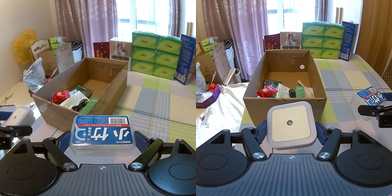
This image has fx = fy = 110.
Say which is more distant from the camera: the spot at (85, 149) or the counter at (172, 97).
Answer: the counter at (172, 97)
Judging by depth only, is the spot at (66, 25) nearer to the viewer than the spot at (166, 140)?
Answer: no
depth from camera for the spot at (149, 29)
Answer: about 1321 mm
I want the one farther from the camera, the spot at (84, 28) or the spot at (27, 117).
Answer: the spot at (84, 28)
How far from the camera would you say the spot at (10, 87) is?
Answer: about 1283 mm
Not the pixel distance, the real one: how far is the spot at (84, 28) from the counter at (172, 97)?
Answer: about 1509 mm
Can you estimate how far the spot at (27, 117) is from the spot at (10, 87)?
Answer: about 1585 mm
